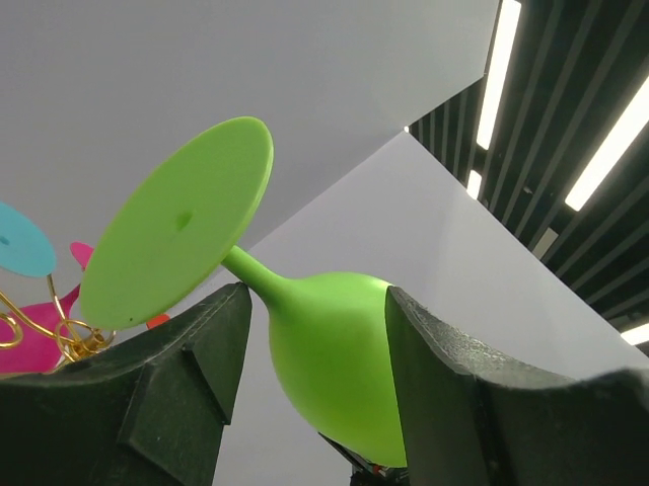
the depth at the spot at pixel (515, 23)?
200.5 centimetres.
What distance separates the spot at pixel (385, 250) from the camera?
95.6 centimetres.
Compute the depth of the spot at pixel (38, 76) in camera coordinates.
48.7 centimetres.
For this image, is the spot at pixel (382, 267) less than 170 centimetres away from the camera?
Yes.
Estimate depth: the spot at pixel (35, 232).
31.5 centimetres.
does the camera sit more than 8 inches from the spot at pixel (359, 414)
No.
